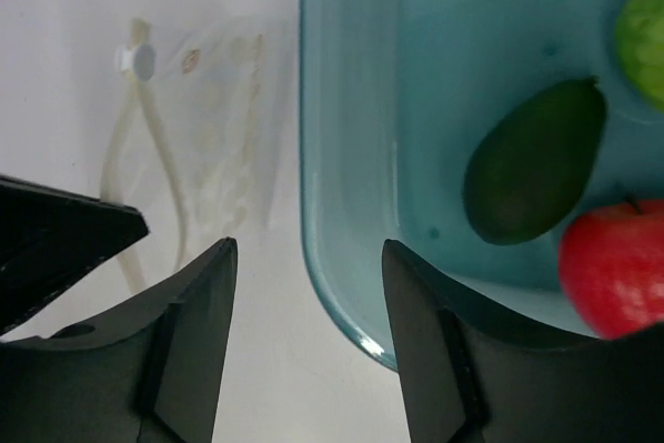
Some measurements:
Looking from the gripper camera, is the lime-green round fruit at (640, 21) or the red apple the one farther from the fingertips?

lime-green round fruit

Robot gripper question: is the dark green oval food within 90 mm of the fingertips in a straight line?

no

